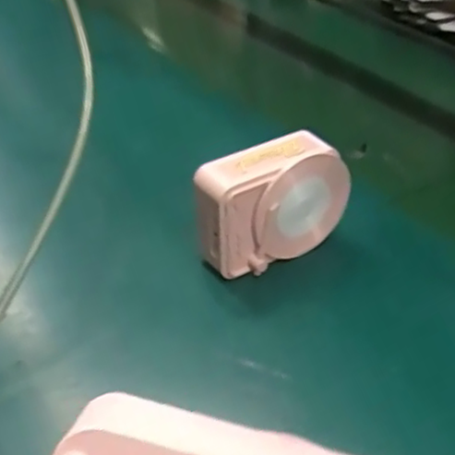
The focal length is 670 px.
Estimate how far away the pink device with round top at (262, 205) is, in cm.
60.7
